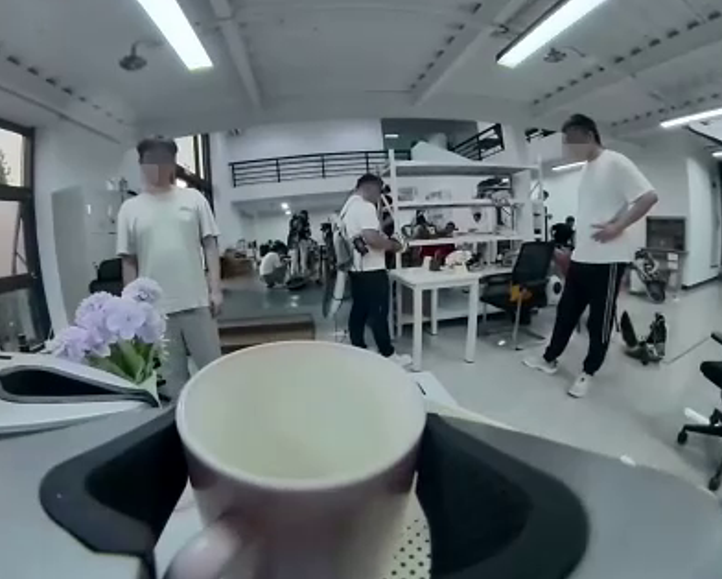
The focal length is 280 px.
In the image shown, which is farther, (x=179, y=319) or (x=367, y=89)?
(x=367, y=89)

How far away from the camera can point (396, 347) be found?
2727 millimetres

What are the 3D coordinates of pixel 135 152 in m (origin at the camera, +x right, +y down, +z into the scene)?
(-3.120, -1.979, 2.883)

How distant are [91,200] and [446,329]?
3.78 metres

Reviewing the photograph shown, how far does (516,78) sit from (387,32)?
5.902ft

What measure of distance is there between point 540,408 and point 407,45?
123.25 inches

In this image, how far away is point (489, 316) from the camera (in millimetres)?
3360

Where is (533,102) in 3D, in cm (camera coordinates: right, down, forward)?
(256.1, -258.4, 333.0)

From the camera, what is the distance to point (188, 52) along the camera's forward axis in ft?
4.22

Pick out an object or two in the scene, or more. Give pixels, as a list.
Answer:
- cup (297, 458)

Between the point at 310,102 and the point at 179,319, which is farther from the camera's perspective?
the point at 310,102

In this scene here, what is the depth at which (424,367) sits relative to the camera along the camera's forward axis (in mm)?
2286

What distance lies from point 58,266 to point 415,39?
3.89m

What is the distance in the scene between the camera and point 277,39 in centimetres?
180.9

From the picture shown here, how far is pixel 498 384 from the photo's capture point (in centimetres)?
196.2

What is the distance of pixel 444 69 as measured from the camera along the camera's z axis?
232.6 cm

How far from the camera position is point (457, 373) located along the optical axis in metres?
2.16

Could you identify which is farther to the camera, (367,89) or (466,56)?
(367,89)
